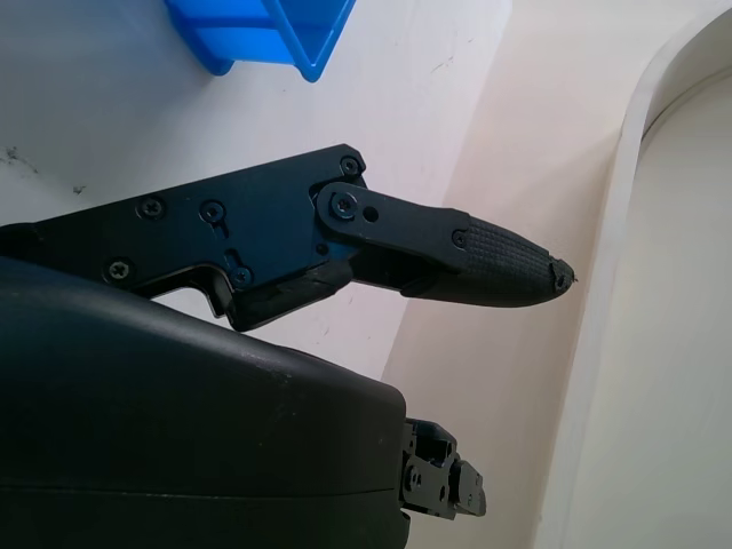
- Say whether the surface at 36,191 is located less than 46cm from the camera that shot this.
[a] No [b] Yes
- b
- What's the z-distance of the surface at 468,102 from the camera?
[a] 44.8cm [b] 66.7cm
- b
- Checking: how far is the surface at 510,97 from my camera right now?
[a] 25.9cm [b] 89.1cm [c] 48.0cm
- b
